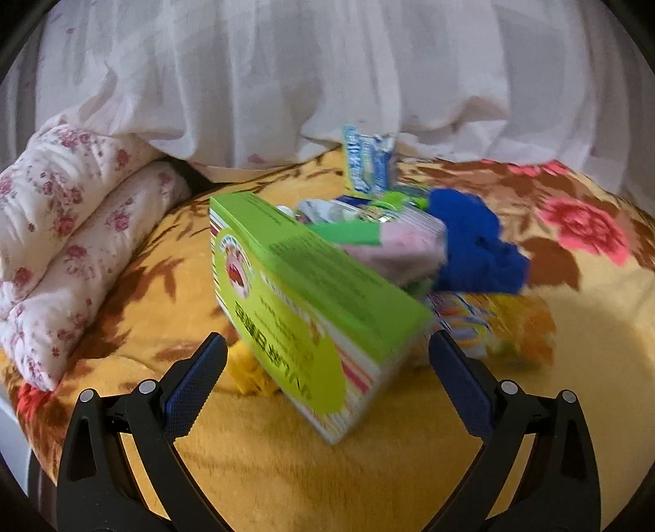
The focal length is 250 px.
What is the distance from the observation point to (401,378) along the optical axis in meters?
0.138

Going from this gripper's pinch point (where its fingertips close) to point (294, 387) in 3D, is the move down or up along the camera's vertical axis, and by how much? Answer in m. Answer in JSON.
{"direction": "down", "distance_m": 0.030}

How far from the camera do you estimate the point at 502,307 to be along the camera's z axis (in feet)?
0.460

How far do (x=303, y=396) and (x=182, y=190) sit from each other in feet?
1.858

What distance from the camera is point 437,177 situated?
0.388m

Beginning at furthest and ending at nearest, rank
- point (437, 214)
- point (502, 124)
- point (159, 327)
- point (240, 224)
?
point (502, 124)
point (159, 327)
point (437, 214)
point (240, 224)

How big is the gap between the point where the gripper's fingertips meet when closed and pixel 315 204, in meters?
0.157

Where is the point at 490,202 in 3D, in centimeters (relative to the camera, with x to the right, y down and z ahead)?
(23.3, -9.2, 30.2)

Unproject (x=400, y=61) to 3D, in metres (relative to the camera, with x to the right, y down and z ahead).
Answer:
(0.126, -0.362, 0.322)

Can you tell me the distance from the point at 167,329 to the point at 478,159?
58.7cm

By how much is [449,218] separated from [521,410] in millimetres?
139

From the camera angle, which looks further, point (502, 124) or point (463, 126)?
point (463, 126)

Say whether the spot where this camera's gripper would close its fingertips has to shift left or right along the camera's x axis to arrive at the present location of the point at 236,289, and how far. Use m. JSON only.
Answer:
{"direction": "left", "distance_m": 0.056}

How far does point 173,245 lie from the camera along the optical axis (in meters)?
0.330

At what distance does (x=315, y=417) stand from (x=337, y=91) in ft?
1.593

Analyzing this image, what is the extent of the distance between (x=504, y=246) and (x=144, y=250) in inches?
19.70

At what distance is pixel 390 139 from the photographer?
9.78 inches

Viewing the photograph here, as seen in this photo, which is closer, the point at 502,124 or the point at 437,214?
the point at 437,214

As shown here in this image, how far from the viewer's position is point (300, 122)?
44.4 centimetres

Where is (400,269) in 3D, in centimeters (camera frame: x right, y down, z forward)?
(3.5, 0.2, 12.1)

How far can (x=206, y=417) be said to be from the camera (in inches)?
5.12

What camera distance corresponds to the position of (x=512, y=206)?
286 millimetres

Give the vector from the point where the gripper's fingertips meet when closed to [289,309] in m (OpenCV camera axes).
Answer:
(-0.016, -0.017, -0.029)

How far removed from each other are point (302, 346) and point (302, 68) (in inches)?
18.57

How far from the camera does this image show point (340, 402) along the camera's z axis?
0.093m

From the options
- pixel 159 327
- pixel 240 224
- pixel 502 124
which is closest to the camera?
pixel 240 224

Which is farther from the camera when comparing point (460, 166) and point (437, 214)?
point (460, 166)
